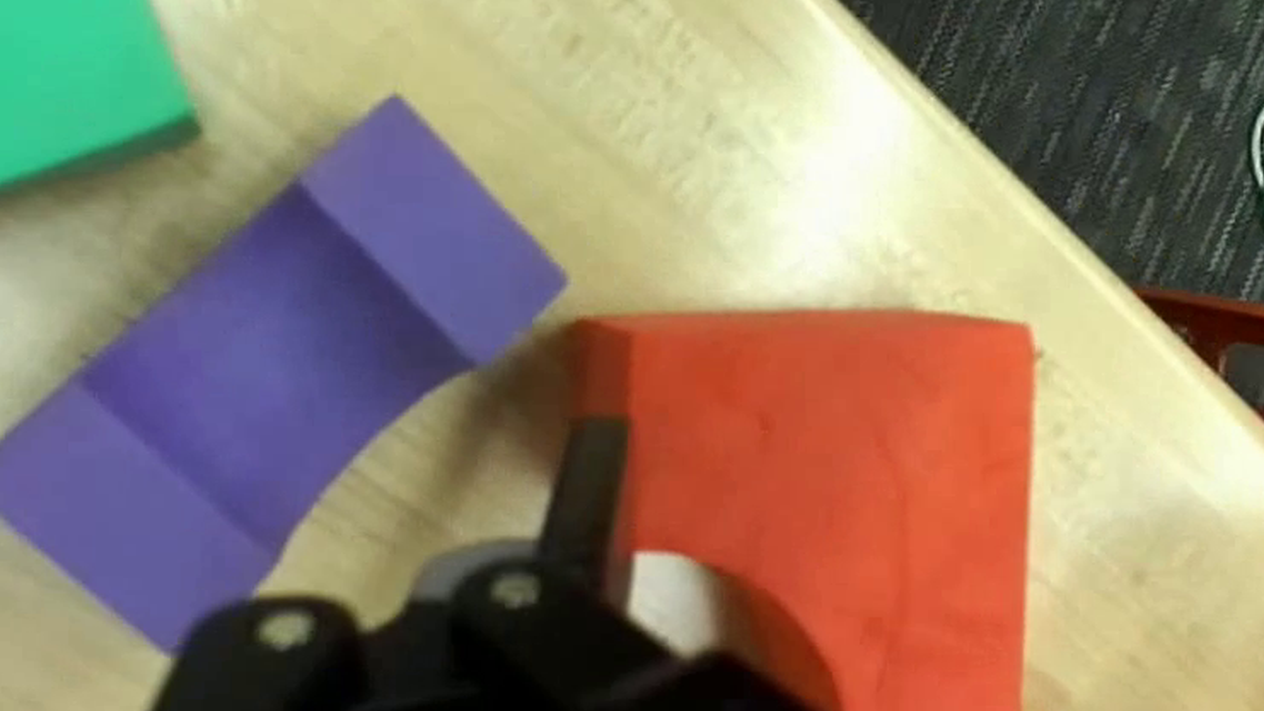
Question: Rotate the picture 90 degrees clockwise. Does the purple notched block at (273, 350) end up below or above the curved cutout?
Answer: Above.

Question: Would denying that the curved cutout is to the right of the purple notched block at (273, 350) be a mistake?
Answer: Yes.

